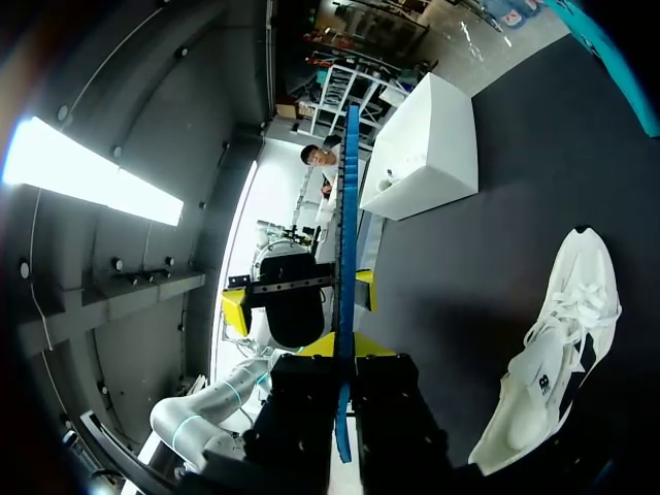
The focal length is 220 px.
Prompt: From the camera's viewpoint, is the surface at (202, 340) closer in than the surface at (228, 109)?
Response: no

Prompt: Estimate the distance from the camera to the surface at (302, 196). (in meters) Number only.
Response: 3.89

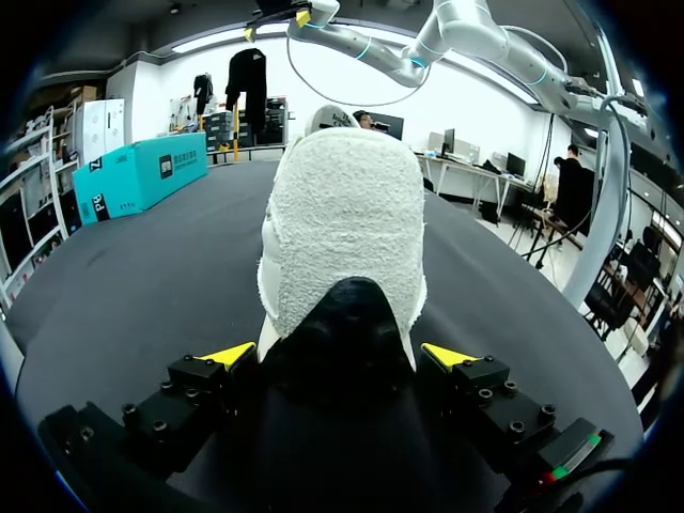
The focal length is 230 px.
Prompt: From the camera's viewpoint, is the surface at (307, 94) closer in than the surface at (485, 166)?
Response: yes

Prompt: Estimate the distance from the camera to the surface at (424, 89). (in meters) Number only.
Response: 2.49

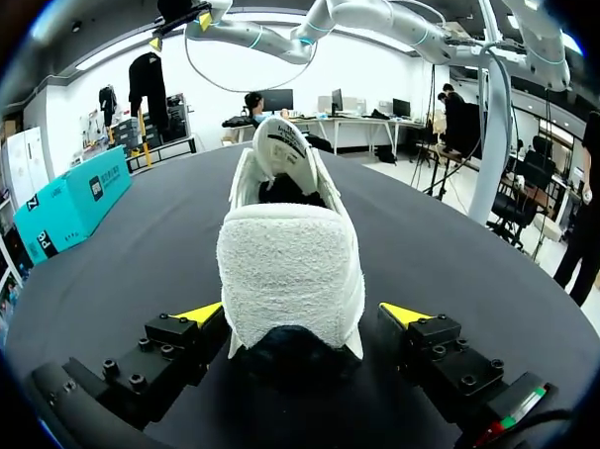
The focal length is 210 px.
Prompt: From the camera's viewpoint, is the surface at (365, 63) closer in than the surface at (136, 180)?
Response: no

Prompt: Estimate the distance from the camera to the surface at (154, 273). (in meters) Number only.
Response: 0.20

